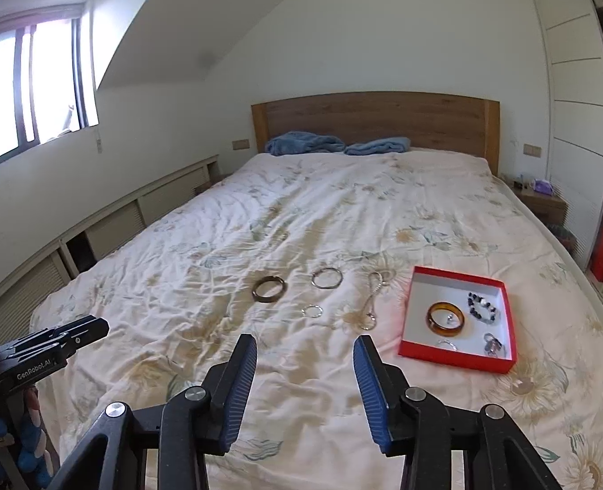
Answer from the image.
Of the surface at x=429, y=317 and the surface at x=233, y=176, which has the smaller depth?
Answer: surface at x=429, y=317
Given the surface at x=401, y=253 and the surface at x=215, y=482, return the one farther from the camera.
Answer: surface at x=401, y=253
Where along the depth axis is the surface at x=73, y=202, counting from the camera? (in centimeters)
Answer: 113.4
